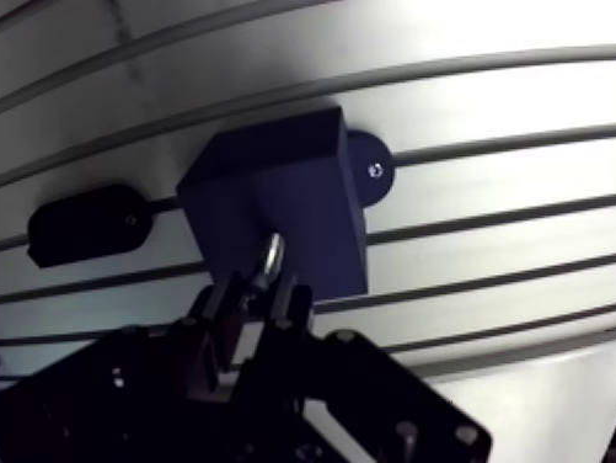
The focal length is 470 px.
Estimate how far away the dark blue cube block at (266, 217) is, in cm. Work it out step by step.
True size: about 7.7 cm
Opposite edges: (193, 233), (355, 199)
Apparent size = sqrt((355 - 193)^2 + (233 - 199)^2) = 166 px
Depth = focal length * true size / apparent size = 470 * 7.7 / 166 = 21.8 cm
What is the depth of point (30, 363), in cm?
37.8
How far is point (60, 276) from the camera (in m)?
0.317
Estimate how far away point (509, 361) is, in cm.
34.9
